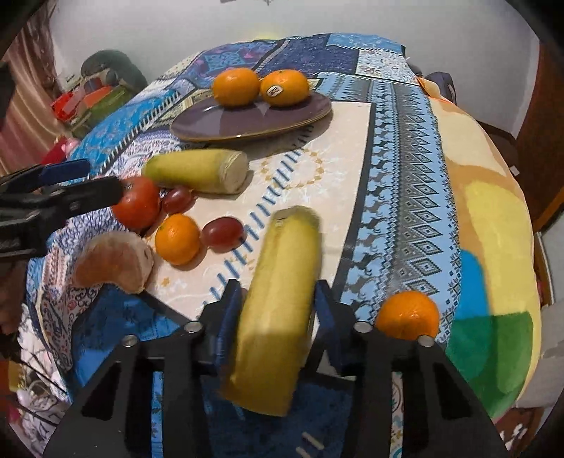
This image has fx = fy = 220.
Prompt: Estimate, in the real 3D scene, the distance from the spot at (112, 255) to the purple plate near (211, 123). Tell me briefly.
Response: It comes to 0.192 m.

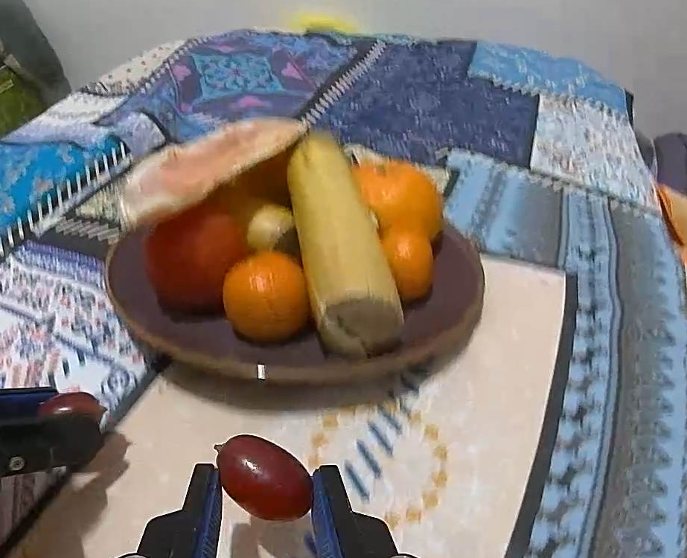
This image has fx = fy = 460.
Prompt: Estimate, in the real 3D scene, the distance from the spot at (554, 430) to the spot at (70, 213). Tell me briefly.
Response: It comes to 0.339 m.

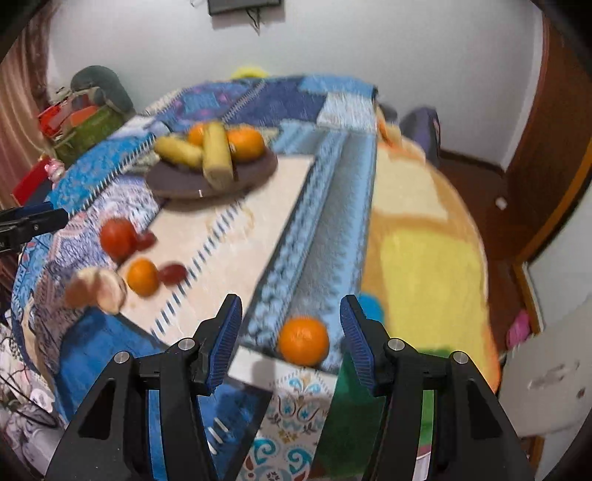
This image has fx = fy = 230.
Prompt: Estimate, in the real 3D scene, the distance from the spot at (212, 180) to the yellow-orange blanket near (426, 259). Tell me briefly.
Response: It comes to 0.251 m.

